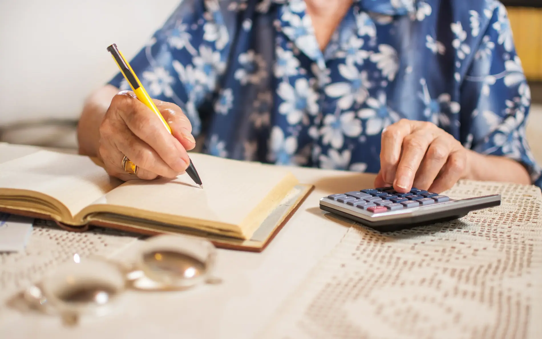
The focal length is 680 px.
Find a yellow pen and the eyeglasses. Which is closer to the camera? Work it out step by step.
Yellow pen: pixel (145, 98), depth ≈ 59.0 cm
Eyeglasses: pixel (119, 278), depth ≈ 43.5 cm
Compare the depths: 43.5 < 59.0
Closer to the camera: eyeglasses
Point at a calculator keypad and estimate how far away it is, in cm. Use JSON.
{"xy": [388, 199], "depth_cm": 54.7}
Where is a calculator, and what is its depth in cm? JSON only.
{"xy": [401, 207], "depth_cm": 52.3}
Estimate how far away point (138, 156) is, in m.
0.561
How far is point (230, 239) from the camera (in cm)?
50.0
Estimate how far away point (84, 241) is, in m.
0.505
